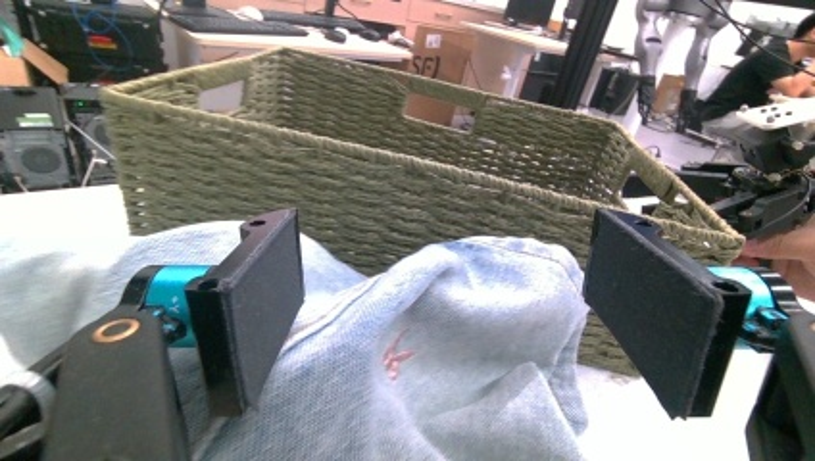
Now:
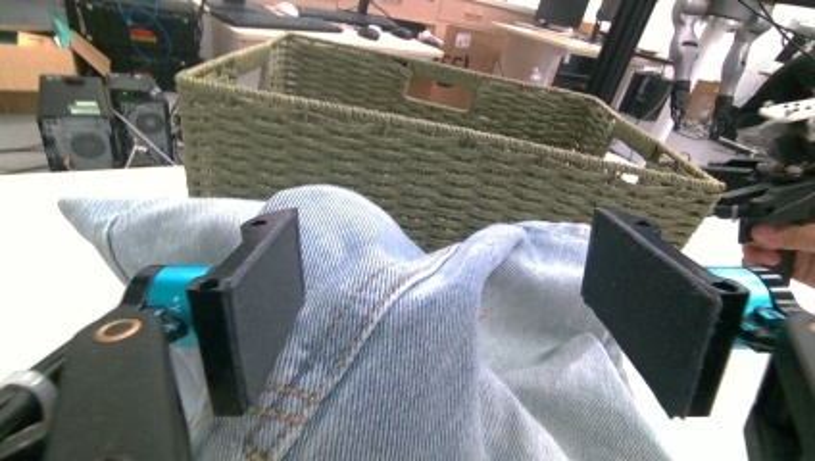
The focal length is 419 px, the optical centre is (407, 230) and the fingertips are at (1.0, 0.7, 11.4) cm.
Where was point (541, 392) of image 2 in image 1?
[474, 438]
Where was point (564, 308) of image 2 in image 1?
[503, 336]
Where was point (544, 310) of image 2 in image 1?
[481, 340]
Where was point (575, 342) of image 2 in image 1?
[516, 374]
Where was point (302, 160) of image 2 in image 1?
[235, 184]
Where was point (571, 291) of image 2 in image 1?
[509, 319]
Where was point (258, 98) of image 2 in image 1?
[190, 117]
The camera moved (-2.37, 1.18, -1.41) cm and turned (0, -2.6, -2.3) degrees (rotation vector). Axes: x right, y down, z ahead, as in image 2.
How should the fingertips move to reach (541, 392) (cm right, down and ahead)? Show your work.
Same point in image 1: (474, 438)
Lens distortion: small
Corrected for the turn = (474, 438) rotated by (0, 2.6, 2.3) degrees = (485, 443)
Parallax in x = 485 - 541 = -56 px
Pixels from centre = 485 - 407 = 78 px
Depth = (focal length × move right - pixels from centre × move ahead) / parallax = (419 × (-2.37) - 78 × (-1.41)) / (-56) = (-993.03 - (-109.98)) / (-56) = -883.05 / (-56) = 15.8 cm
Right of the camera = (x - centre x) × depth / focal length = (541 - 407) × 15.8 / 419 = 5.1 cm
Down from the camera = (y - centre y) × depth / focal length = (392 - 230) × 15.8 / 419 = 6.1 cm
Offset = (right, down, depth) - fingertips = (5.1, 6.1, 15.8) - (1.0, 0.7, 11.4) = (4.1, 5.4, 4.4) cm
Between the fingers? no
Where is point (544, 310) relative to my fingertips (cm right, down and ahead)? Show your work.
Same point in image 1: (481, 340)
Lens distortion: small
Corrected for the turn = (481, 340) rotated by (0, 2.6, 2.3) degrees = (496, 344)
Parallax in x = 496 - 544 = -48 px
Pixels from centre = 496 - 407 = 89 px
Depth = (focal length × move right - pixels from centre × move ahead) / parallax = (419 × (-2.37) - 89 × (-1.41)) / (-48) = (-993.03 - (-125.49)) / (-48) = -867.54 / (-48) = 18.1 cm
Right of the camera = (x - centre x) × depth / focal length = (544 - 407) × 18.1 / 419 = 5.9 cm
Down from the camera = (y - centre y) × depth / focal length = (310 - 230) × 18.1 / 419 = 3.5 cm
Offset = (right, down, depth) - fingertips = (5.9, 3.5, 18.1) - (1.0, 0.7, 11.4) = (4.9, 2.8, 6.7) cm
Between the fingers? no
